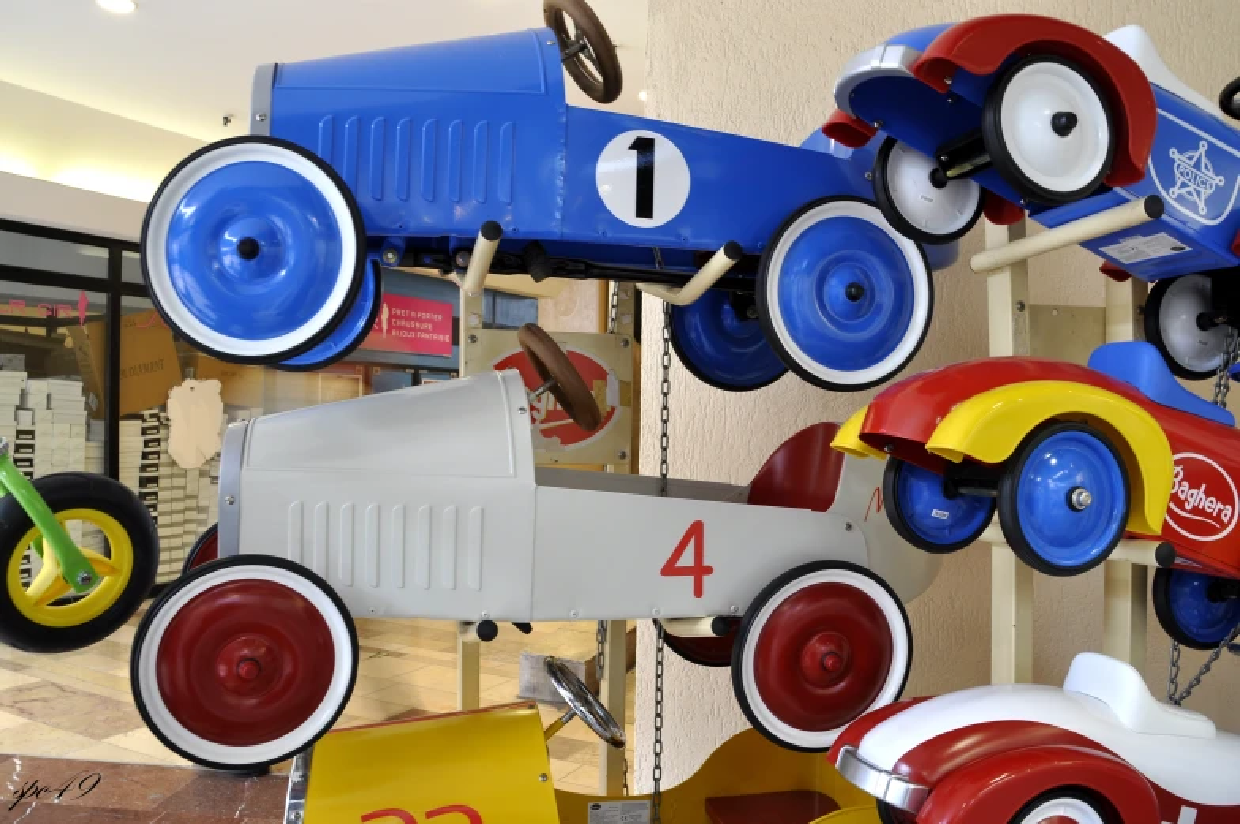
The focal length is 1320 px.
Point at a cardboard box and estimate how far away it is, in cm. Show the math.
Pixel: (135, 361)
Endpoints: (73, 345), (179, 375)
Apparent size = √((179 − 73)² + (375 − 345)²) = 110 px
Actual size ≈ 37.3 cm
Distance from the camera = focal length × actual size ÷ apparent size = 1320 × 37.3 ÷ 110 = 447.6 cm
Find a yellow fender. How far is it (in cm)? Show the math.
Pixel: (1065, 400)
Endpoints: (948, 413), (1169, 464)
Apparent size = √((1169 − 948)² + (464 − 413)²) = 227 px
Actual size ≈ 19.6 cm
Distance from the camera = focal length × actual size ÷ apparent size = 1320 × 19.6 ÷ 227 = 114.0 cm
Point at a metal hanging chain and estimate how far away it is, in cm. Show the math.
Pixel: (660, 630)
Endpoints: (655, 820), (665, 302)
Apparent size = √((665 − 655)² + (820 − 302)²) = 518 px
Actual size ≈ 62.3 cm
Distance from the camera = focal length × actual size ÷ apparent size = 1320 × 62.3 ÷ 518 = 158.8 cm
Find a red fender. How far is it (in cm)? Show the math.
Pixel: (1062, 43)
Endpoints: (951, 27), (1156, 119)
Apparent size = √((1156 − 951)² + (119 − 27)²) = 225 px
Actual size ≈ 19.7 cm
Distance from the camera = focal length × actual size ÷ apparent size = 1320 × 19.7 ÷ 225 = 115.6 cm
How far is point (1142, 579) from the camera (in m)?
1.362
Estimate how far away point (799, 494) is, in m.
1.539
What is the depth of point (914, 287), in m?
1.382
